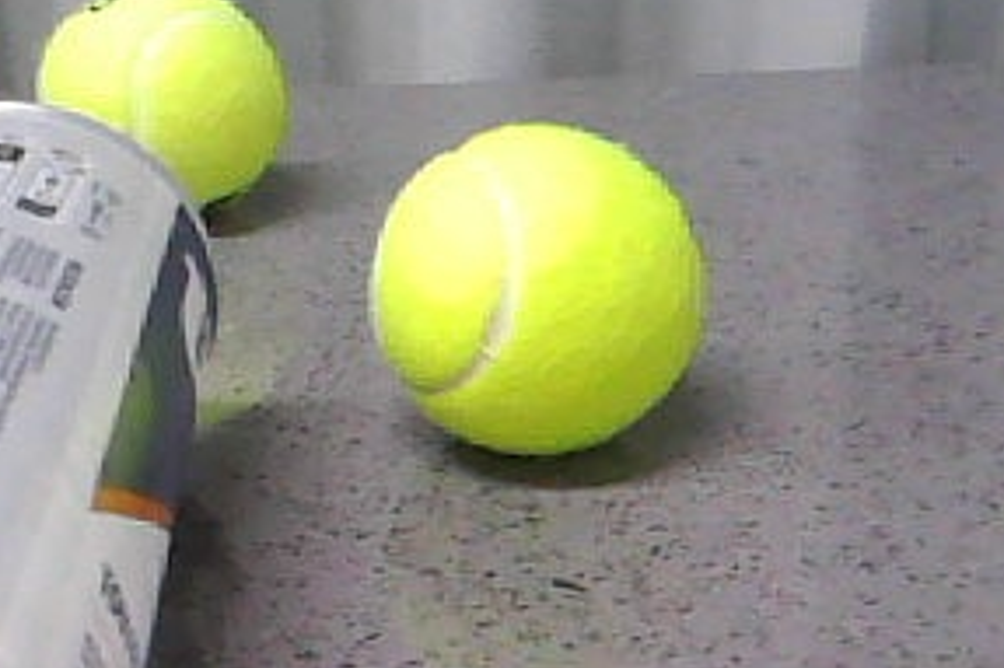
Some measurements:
Is there a ball in this image?
Answer: yep
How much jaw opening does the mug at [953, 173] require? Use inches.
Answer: no mug in this image
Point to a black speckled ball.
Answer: black speckled ball not found
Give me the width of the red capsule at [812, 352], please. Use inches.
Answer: not in the image
